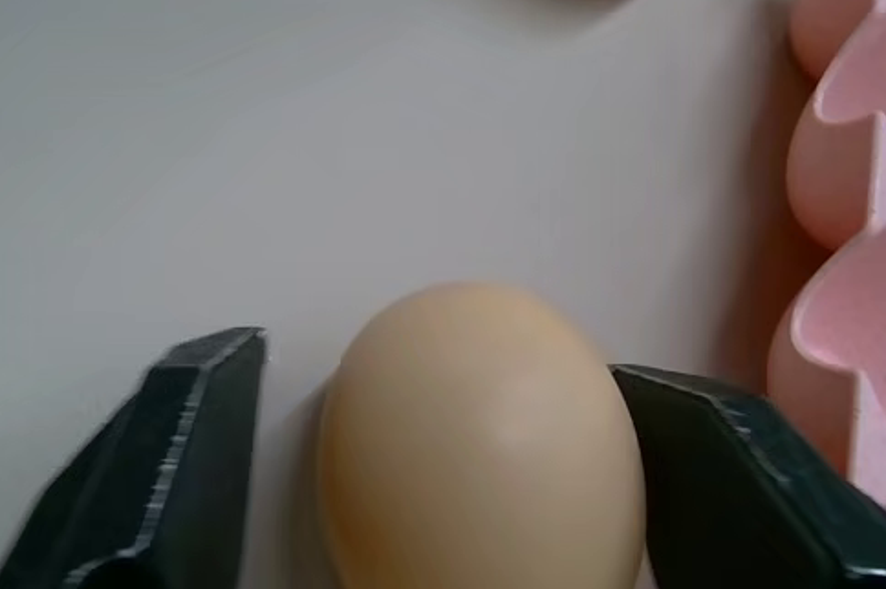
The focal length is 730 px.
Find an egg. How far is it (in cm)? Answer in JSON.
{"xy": [482, 471], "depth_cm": 7.4}
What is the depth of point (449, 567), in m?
0.073
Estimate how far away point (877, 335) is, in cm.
11.6
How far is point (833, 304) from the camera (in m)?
0.108
